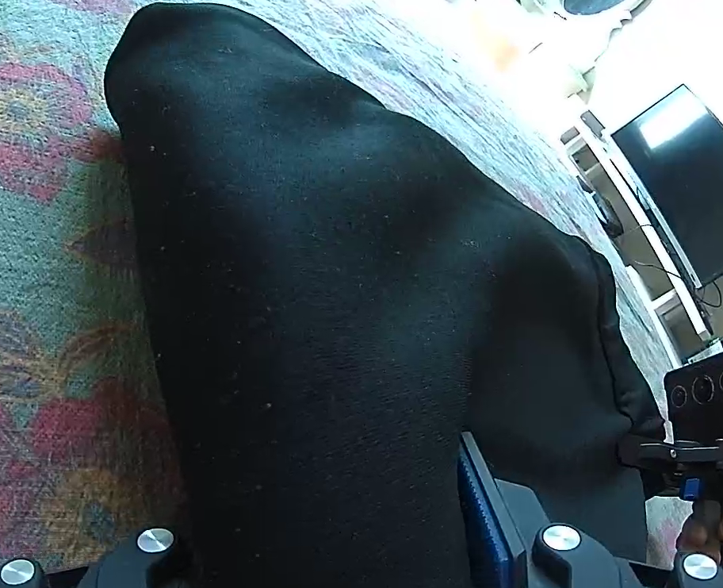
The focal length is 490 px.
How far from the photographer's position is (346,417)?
91 mm

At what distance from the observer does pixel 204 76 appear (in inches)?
5.25

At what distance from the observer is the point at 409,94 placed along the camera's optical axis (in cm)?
45.2

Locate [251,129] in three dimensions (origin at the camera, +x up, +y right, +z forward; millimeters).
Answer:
(45, -30, 125)

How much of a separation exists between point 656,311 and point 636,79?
55.40 inches

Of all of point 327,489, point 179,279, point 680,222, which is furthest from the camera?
point 680,222

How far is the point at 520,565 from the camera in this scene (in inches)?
2.84

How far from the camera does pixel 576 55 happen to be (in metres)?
2.44

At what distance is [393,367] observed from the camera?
0.10 metres

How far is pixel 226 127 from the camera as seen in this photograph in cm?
12.1

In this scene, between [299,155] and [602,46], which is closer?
[299,155]

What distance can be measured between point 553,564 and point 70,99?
208 millimetres

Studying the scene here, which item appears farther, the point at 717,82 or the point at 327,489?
the point at 717,82

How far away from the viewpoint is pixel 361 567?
76 mm

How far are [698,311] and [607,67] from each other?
159.7 centimetres

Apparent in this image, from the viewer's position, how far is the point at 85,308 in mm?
119

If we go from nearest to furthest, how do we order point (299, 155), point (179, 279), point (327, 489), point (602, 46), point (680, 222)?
point (327, 489), point (179, 279), point (299, 155), point (680, 222), point (602, 46)

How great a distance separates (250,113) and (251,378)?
80 mm

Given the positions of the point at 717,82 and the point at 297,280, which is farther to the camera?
the point at 717,82

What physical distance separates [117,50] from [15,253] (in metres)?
0.09

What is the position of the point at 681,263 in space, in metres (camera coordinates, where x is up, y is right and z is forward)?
(0.148, 1.313, 1.681)

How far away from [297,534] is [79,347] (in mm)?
78

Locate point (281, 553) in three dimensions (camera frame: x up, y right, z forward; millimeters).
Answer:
(-44, -14, 74)
